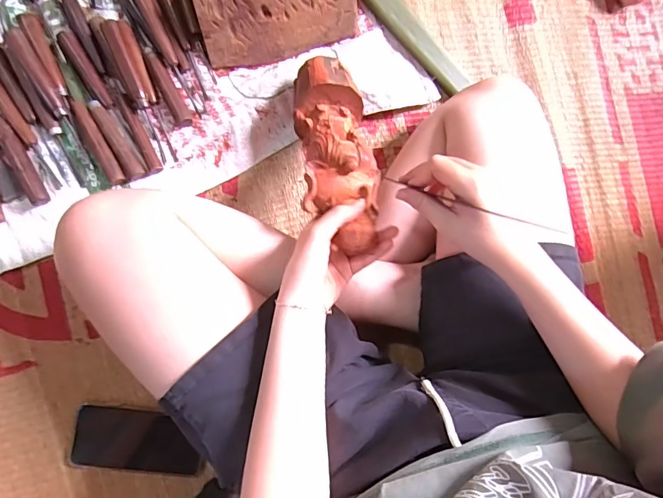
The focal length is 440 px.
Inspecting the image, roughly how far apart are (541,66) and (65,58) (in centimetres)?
65.3

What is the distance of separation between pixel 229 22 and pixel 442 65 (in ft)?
0.949

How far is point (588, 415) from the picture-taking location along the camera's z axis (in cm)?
38.0

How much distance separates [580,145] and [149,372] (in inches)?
25.83

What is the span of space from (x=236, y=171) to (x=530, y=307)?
391 mm

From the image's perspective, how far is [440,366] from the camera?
0.451 meters

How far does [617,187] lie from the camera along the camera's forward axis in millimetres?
662

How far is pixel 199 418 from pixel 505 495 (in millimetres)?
253

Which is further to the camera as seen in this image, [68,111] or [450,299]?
[68,111]

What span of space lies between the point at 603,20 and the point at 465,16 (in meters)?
0.221

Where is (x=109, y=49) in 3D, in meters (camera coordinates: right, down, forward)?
(-0.276, -0.247, 0.540)

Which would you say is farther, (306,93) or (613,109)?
(613,109)

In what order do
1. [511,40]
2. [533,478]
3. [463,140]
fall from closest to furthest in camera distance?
[533,478], [463,140], [511,40]

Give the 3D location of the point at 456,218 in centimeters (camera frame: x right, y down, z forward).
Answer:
(10.8, -2.6, 37.4)

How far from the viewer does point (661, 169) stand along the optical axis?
67.2cm

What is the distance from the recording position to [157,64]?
0.560 metres

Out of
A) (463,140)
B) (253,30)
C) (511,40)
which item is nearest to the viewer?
(463,140)

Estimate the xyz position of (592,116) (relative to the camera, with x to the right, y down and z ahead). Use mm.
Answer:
(393, -199, 656)

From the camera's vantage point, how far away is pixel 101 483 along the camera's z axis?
0.547 metres

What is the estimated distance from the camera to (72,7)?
1.808 ft

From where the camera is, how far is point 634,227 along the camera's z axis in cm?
66.1

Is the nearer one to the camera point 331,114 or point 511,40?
point 331,114

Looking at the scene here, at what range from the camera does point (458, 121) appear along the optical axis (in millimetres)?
512
